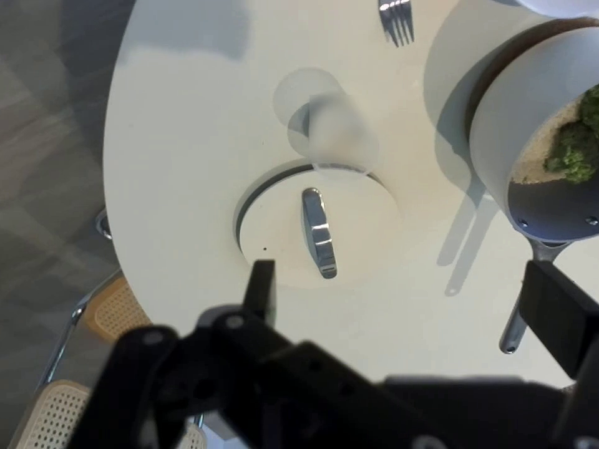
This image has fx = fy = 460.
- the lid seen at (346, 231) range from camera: 0.582 metres
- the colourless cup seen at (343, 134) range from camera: 0.505 metres
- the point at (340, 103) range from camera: 0.479 metres
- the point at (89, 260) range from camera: 1.894 metres
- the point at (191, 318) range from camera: 0.681 metres
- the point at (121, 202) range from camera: 0.526 metres
